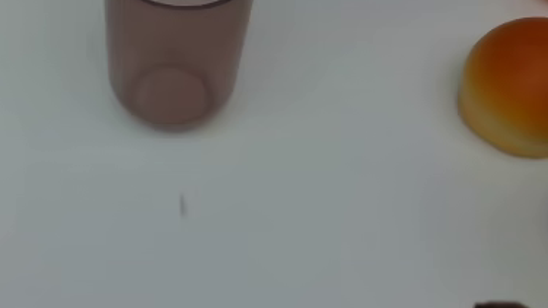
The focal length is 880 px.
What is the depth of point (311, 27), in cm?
48.3
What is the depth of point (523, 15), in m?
0.495
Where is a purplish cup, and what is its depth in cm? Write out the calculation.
Position in the image: (179, 12)
Edges: (105, 15), (249, 15)
Span in the image = 249 - 105 = 144 px
True span ≈ 6.2 cm
Distance = focal length · true span / span in the image = 880 · 6.2 / 144 = 37.9 cm
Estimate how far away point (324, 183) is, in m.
0.421
